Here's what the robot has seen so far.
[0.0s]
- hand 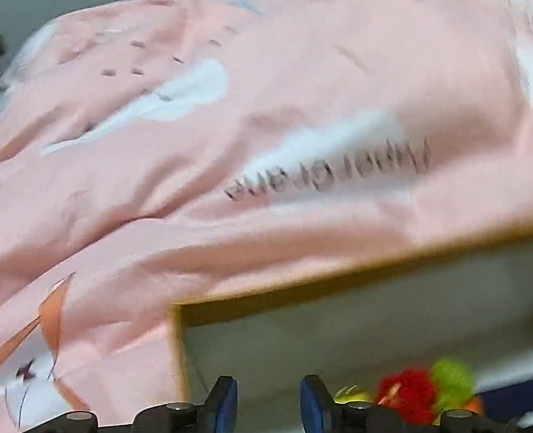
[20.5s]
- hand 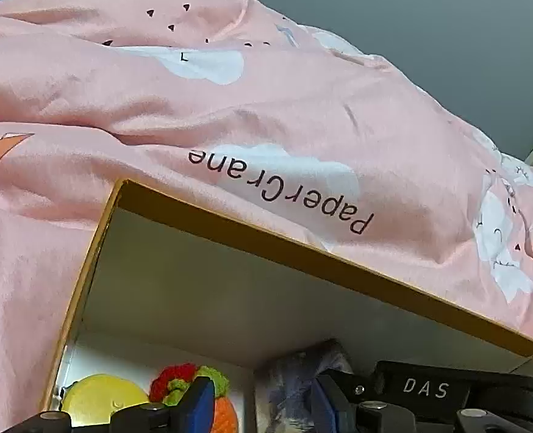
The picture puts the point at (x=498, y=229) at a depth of 580 mm.
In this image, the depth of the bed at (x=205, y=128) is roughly 397 mm.
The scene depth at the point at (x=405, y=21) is 1738 mm.
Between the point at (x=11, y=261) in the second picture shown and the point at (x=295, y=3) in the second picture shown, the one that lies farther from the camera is the point at (x=295, y=3) in the second picture shown.
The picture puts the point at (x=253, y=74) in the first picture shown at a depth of 445 mm.
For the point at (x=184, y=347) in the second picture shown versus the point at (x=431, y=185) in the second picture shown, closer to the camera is the point at (x=184, y=347) in the second picture shown.
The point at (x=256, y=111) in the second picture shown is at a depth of 425 mm.
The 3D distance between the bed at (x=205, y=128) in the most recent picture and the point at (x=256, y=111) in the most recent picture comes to 57 mm.
